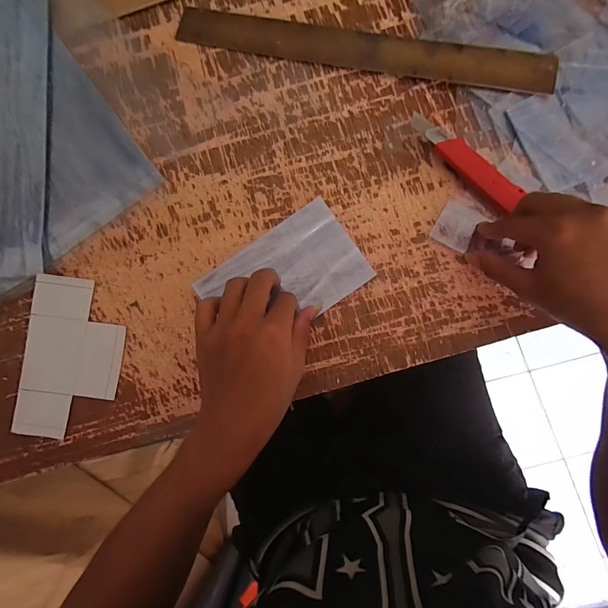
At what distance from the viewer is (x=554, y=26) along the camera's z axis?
1.182 feet

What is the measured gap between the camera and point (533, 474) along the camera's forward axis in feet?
3.799

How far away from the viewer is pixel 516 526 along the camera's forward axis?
1.266ft

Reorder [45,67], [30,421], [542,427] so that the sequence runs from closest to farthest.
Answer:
[30,421] < [45,67] < [542,427]

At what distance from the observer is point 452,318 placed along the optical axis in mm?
336

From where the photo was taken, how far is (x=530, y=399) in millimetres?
1191

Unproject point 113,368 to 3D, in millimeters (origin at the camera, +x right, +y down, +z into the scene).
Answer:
(-203, 69, 343)

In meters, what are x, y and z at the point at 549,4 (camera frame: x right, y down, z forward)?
(0.276, -0.337, 0.362)

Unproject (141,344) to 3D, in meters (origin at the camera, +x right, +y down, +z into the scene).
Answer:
(-0.175, 0.044, 0.346)

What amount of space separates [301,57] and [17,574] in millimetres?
994

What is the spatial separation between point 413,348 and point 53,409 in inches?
15.01

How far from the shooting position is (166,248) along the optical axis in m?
0.358

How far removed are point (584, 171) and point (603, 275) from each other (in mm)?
177

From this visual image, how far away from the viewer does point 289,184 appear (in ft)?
1.191

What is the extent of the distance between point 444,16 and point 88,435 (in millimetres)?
620

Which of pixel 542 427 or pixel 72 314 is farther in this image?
pixel 542 427

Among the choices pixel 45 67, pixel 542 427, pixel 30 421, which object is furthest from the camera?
pixel 542 427

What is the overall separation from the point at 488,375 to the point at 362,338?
1.198 metres

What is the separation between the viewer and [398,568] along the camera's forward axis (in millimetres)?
274

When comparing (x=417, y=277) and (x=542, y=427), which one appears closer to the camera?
(x=417, y=277)

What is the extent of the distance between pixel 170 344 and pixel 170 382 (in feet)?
0.132

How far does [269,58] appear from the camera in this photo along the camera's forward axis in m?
0.387

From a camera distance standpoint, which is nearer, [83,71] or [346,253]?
[346,253]
